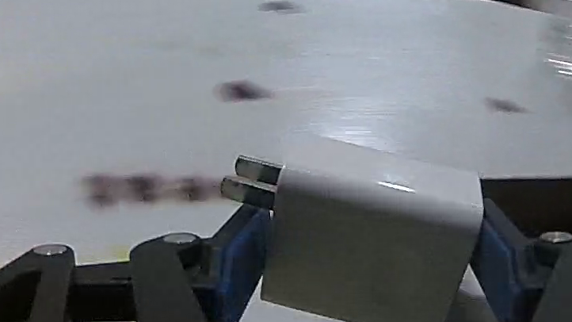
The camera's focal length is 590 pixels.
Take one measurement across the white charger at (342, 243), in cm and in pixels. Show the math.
Real span ≈ 4.1 cm
Edge pixels: (326, 316), (364, 147)
Span in pixels = √((364 − 326)² + (316 − 147)²) = 173 px
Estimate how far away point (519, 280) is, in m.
0.101
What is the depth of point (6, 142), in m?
0.276
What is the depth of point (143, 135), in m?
0.324
